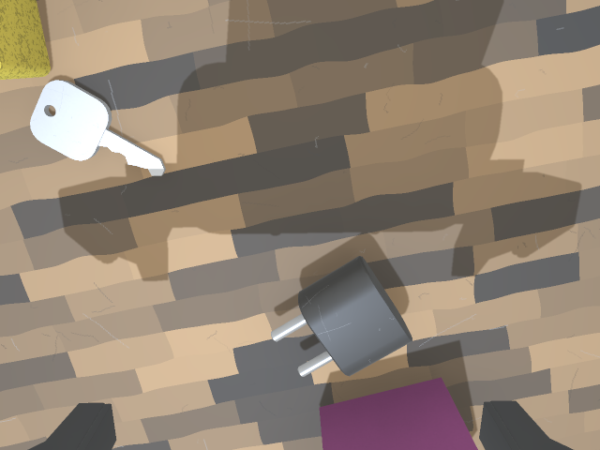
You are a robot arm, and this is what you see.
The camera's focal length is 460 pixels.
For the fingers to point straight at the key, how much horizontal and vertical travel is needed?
7.4 centimetres to the left and 7.9 centimetres up in the gripper frame.

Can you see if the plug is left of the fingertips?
Nope.

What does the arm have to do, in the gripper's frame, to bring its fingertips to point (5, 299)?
Roughly 11.6 centimetres to the left, 1.2 centimetres up and 5.6 centimetres forward.

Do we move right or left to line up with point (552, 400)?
Right, I think.

